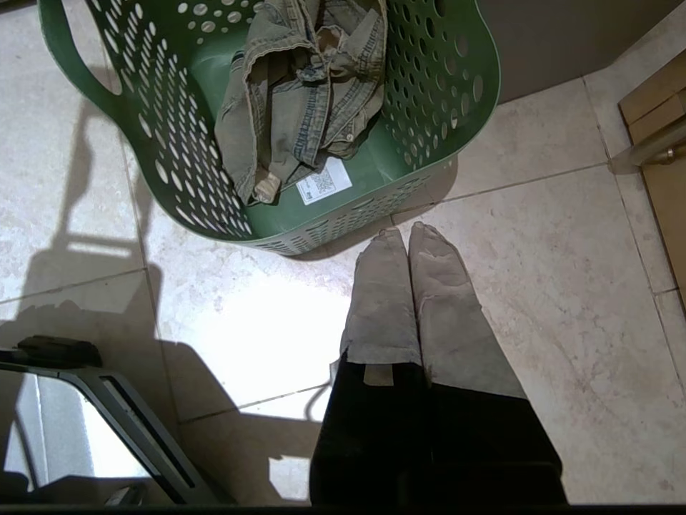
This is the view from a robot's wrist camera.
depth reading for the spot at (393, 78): 55 centimeters
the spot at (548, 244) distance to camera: 66 centimeters
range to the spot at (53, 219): 67 centimeters
